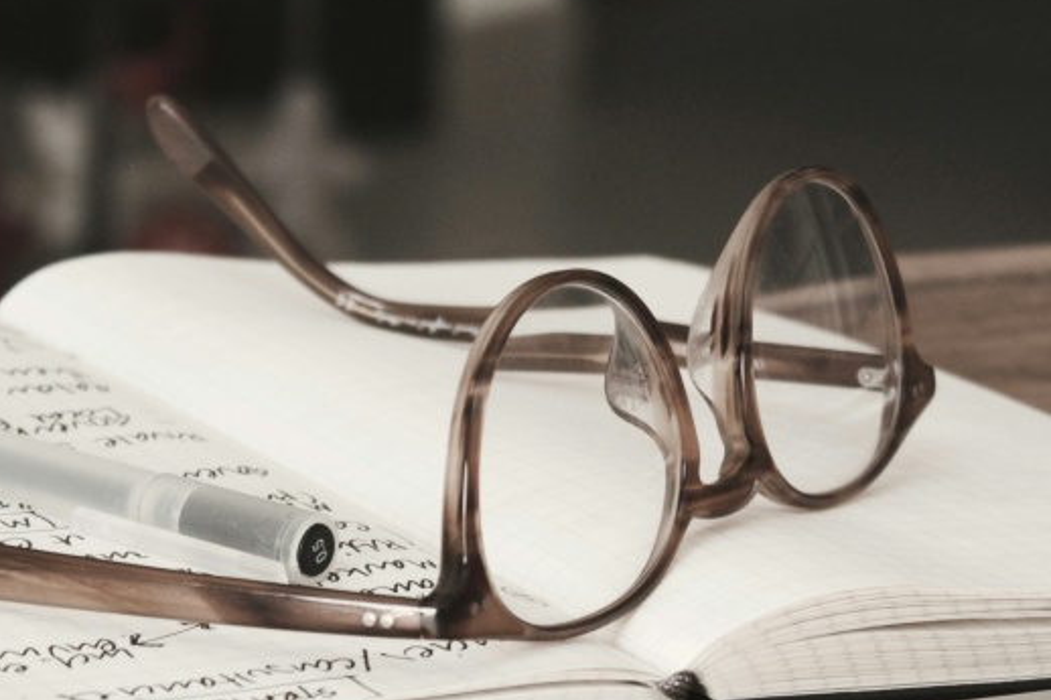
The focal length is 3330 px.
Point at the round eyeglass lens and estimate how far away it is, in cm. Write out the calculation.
Pixel: (577, 459)
Opposite edges: (565, 621), (589, 289)
Apparent span = √((589 − 565)² + (621 − 289)²) = 333 px
Physical span ≈ 4.4 cm
Distance = focal length × physical span ÷ apparent span = 3330 × 4.4 ÷ 333 = 44.0 cm
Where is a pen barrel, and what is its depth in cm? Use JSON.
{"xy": [108, 492], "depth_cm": 43.5}
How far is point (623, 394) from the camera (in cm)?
43.8
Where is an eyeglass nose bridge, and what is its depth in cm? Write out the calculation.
Pixel: (721, 496)
Opposite edges: (684, 510), (757, 479)
Apparent span = √((757 − 684)² + (510 − 479)²) = 79 px
Physical span ≈ 1.0 cm
Distance = focal length × physical span ÷ apparent span = 3330 × 1.0 ÷ 79 = 42.2 cm
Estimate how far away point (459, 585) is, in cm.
39.7
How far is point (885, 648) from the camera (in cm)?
40.8
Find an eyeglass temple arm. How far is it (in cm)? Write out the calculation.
Pixel: (421, 315)
Opposite edges: (153, 132), (877, 382)
Apparent span = √((877 − 153)² + (382 − 132)²) = 766 px
Physical span ≈ 12.6 cm
Distance = focal length × physical span ÷ apparent span = 3330 × 12.6 ÷ 766 = 54.8 cm
